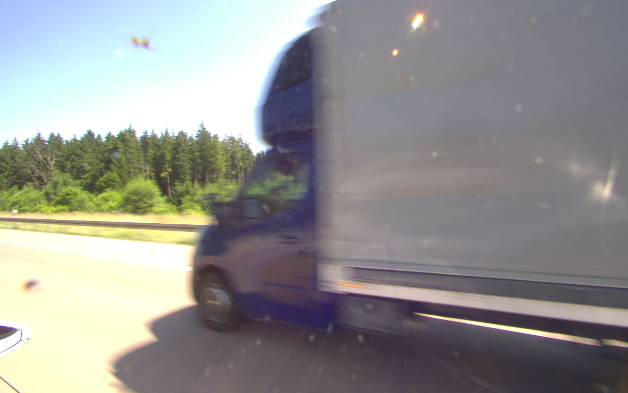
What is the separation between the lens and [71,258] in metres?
9.21

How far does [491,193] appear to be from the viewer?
6.96 feet

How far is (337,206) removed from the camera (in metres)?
2.95

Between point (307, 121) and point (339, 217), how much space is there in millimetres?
970

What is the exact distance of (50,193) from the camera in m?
72.8

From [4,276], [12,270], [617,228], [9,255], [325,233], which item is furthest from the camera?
[9,255]

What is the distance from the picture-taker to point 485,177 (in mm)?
2114

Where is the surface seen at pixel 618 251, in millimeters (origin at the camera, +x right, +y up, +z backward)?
(1709, -266, -1806)

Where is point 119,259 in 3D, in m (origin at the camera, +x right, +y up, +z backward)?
(-5.47, -1.54, -9.03)

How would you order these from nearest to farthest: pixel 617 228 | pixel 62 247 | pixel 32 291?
pixel 617 228 → pixel 32 291 → pixel 62 247

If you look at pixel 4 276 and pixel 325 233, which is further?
pixel 4 276

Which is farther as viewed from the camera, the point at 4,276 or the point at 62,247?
the point at 62,247

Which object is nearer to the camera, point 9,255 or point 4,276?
point 4,276

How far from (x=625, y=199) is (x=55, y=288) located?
7.93m

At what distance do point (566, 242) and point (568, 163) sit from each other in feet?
1.48

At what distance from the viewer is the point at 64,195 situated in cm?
6519

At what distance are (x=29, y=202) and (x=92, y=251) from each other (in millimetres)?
75542

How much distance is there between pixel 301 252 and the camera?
3.15 meters

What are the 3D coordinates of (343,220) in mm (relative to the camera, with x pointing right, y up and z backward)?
(270, -164, -2981)

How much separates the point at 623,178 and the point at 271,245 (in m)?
2.75

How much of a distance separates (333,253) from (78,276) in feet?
21.8

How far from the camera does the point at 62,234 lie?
1694 cm

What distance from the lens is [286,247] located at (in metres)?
3.23
